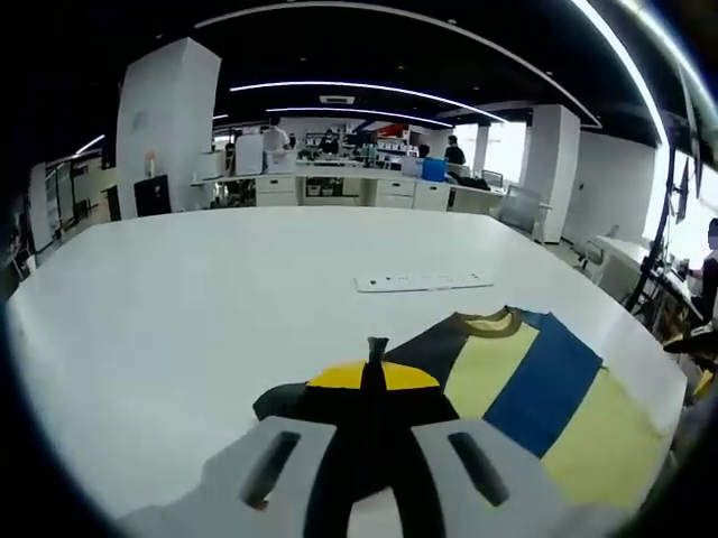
| the spot at pixel (x=213, y=187) depth beyond the spot at pixel (x=209, y=159) | 1.2 feet |
| depth offset the spot at pixel (x=310, y=140) relative to the spot at pixel (x=211, y=336) | 17.6 feet |
| depth at the spot at pixel (x=228, y=297) | 1.1 feet |
| depth to the spot at pixel (x=459, y=112) | 18.4 feet |
| viewer distance to the spot at pixel (x=416, y=224) | 2.6 feet |
| point-to-point distance the spot at pixel (x=310, y=140)–the spot at pixel (x=211, y=336) | 21.3 feet |
